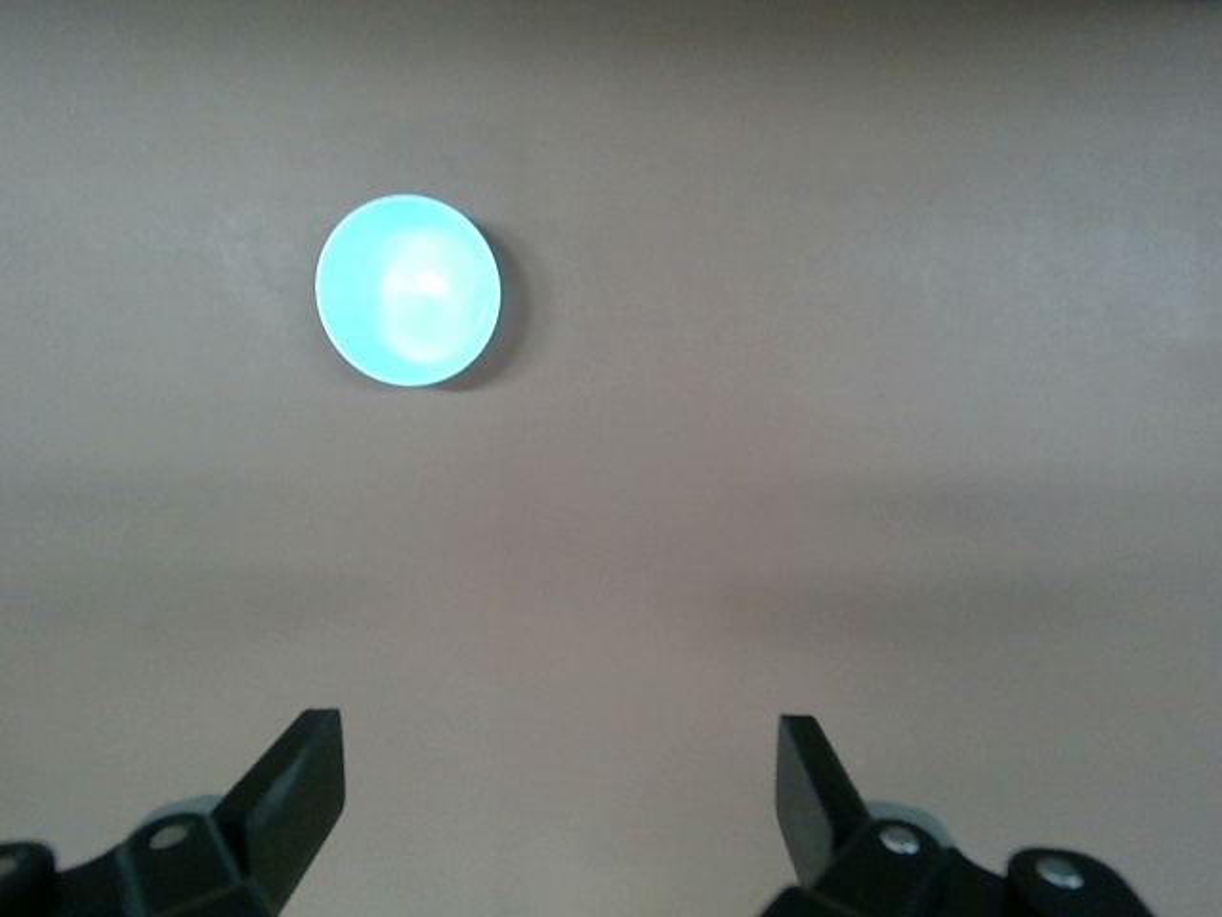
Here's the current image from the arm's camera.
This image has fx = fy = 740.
### I'm wondering whether the light blue bowl is less wide than 23 cm. (Y/N)
Y

### What's the distance from my viewpoint to the light blue bowl in cm?
Approximately 51.1 cm

